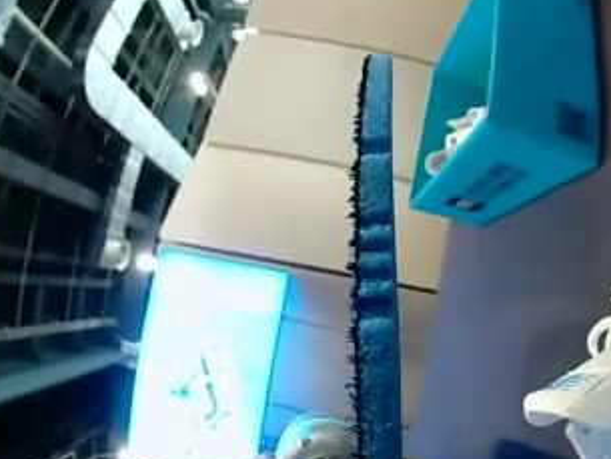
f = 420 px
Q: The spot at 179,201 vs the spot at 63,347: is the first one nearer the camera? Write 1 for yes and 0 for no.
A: 1
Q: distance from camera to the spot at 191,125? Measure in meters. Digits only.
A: 6.07
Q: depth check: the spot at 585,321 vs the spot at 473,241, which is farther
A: spot at 473,241
